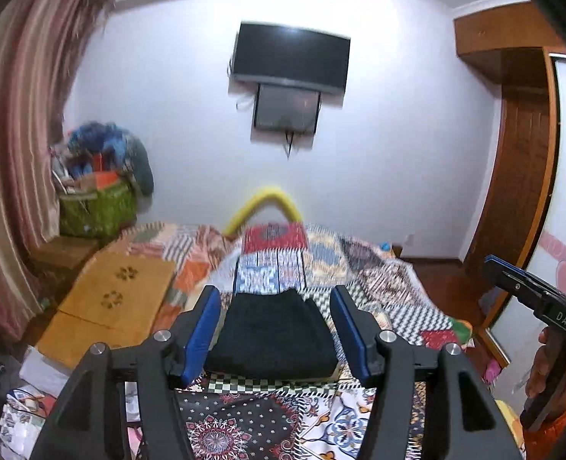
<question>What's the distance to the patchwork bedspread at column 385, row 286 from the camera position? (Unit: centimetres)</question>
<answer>67.8 centimetres</answer>
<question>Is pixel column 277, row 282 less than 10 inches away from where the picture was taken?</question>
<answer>no</answer>
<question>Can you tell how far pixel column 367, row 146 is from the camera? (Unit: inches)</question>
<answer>59.4 inches</answer>
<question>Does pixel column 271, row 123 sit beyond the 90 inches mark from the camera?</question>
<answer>no</answer>
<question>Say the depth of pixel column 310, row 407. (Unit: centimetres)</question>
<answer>34.3 centimetres</answer>
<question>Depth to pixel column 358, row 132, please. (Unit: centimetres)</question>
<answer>146.7 centimetres</answer>
